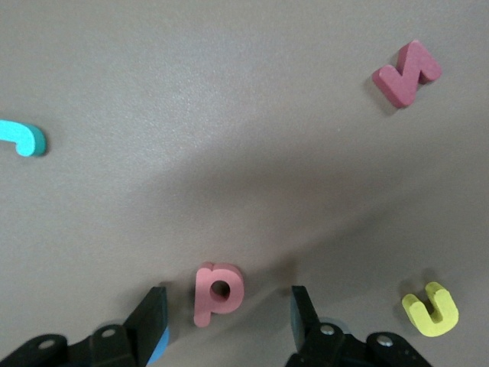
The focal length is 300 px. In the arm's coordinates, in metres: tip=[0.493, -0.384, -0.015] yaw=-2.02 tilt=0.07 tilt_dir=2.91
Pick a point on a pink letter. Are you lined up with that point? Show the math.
Pink letter: pixel (209, 302)
Going straight down, the gripper lands at: (228, 298)
Offset right in the picture ~ -0.009 m
Offset up in the picture ~ 0.006 m
Picture right, in the arm's axes = (cos(yaw), sin(yaw)) = (cos(-2.02), sin(-2.02)) = (-0.434, -0.901)
Picture up, in the arm's axes = (-sin(yaw), cos(yaw)) = (0.901, -0.434)
Move = offset right * picture right + offset up * picture up = -0.009 * (-0.434, -0.901) + 0.006 * (0.901, -0.434) = (0.009, 0.006) m
Target = tip + move = (0.493, -0.384) + (0.009, 0.006) = (0.502, -0.378) m
Length of the move = sqrt(0.009**2 + 0.006**2) = 0.011 m
Lined up (within 0.02 m)? 0.011 < 0.02, so yes
